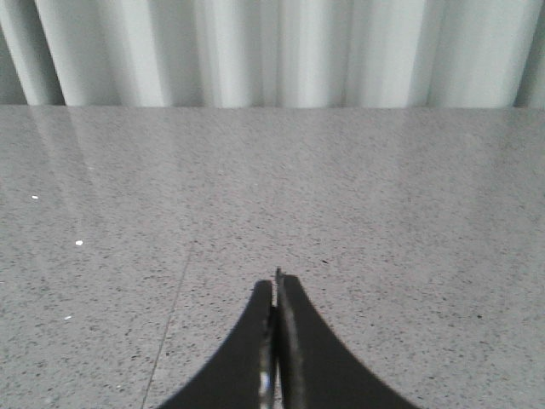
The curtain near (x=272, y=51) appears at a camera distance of 64.5 cm.
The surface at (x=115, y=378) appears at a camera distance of 28.3 cm.
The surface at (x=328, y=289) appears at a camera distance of 34.7 cm.
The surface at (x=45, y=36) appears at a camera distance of 65.7 cm.
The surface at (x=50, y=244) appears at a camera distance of 39.9 cm.
